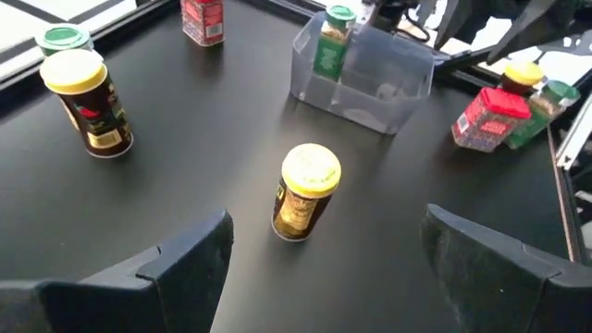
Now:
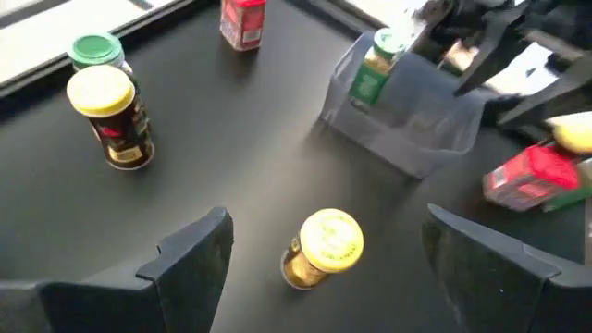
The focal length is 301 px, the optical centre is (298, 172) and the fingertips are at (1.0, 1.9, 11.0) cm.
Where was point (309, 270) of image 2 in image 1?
[296, 206]
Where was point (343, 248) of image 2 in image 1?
[323, 172]
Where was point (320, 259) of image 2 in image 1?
[304, 186]
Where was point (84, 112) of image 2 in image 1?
[61, 89]
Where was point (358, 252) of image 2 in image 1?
[337, 176]
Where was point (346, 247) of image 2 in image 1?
[326, 171]
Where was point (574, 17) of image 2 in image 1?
out of view
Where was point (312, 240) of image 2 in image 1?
[293, 170]
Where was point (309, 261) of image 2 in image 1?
[294, 192]
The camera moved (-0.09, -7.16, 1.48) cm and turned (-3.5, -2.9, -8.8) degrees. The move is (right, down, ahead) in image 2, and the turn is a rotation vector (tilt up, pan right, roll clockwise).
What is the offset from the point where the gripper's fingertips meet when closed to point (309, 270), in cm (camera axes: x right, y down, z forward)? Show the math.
Match in image 1: (296, 206)
Lens distortion: small
Corrected for the turn = (296, 206) rotated by (3.5, 2.9, 8.8) degrees = (307, 188)
Parallax in y = 188 - 270 = -82 px
Pixels from centre = 188 - 172 = 16 px
Depth = (focal length × move down - pixels from centre × move ahead) / parallax = (301 × (-7.16) - 16 × 1.48) / (-82) = (-2155.16 - 23.68) / (-82) = -2178.84 / (-82) = 26.6 cm
Right of the camera = (x - centre x) × depth / focal length = (309 - 298) × 26.6 / 301 = 1.0 cm
Down from the camera = (y - centre y) × depth / focal length = (270 - 172) × 26.6 / 301 = 8.7 cm
Offset = (right, down, depth) - fingertips = (1.0, 8.7, 26.6) - (1.0, 1.9, 11.0) = (0.0, 6.8, 15.6) cm
Would closing now pinch that exact spot? no
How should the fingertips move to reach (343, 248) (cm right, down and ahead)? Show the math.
Match in image 1: (323, 172)
Lens distortion: small
Corrected for the turn = (323, 172) rotated by (3.5, 2.9, 8.8) degrees = (340, 159)
Parallax in y = 159 - 248 = -89 px
Pixels from centre = 159 - 172 = -13 px
Depth = (focal length × move down - pixels from centre × move ahead) / parallax = (301 × (-7.16) - (-13) × 1.48) / (-89) = (-2155.16 - (-19.24)) / (-89) = -2135.92 / (-89) = 24.0 cm
Right of the camera = (x - centre x) × depth / focal length = (343 - 298) × 24.0 / 301 = 3.6 cm
Down from the camera = (y - centre y) × depth / focal length = (248 - 172) × 24.0 / 301 = 6.1 cm
Offset = (right, down, depth) - fingertips = (3.6, 6.1, 24.0) - (1.0, 1.9, 11.0) = (2.6, 4.2, 13.0) cm
Would closing now pinch that exact spot? no
